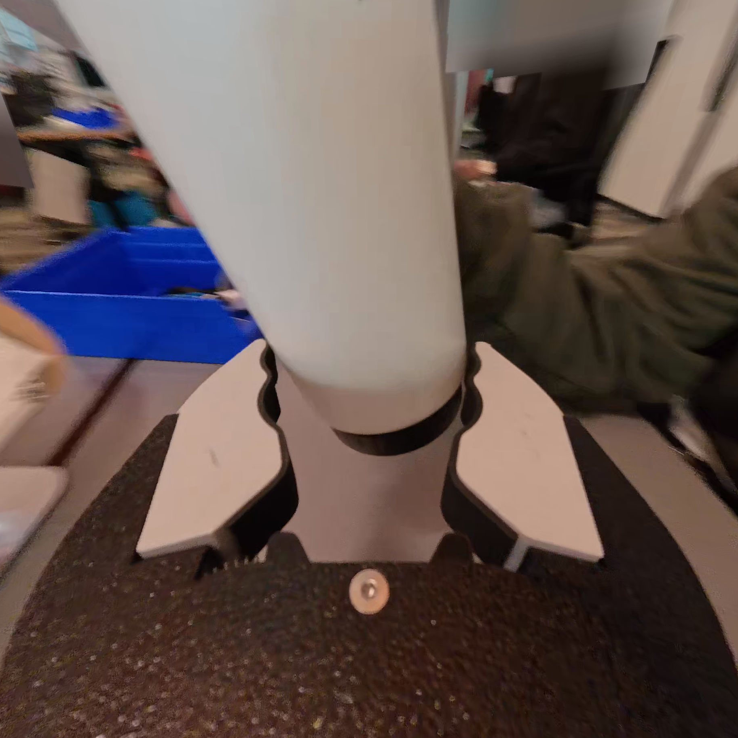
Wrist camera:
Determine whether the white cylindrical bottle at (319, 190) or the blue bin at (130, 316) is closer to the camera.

the white cylindrical bottle

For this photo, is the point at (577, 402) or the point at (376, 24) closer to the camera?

the point at (376, 24)

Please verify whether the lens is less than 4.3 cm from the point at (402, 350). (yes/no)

no

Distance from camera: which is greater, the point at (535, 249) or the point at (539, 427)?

the point at (535, 249)

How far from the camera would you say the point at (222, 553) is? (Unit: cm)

~6.2 cm

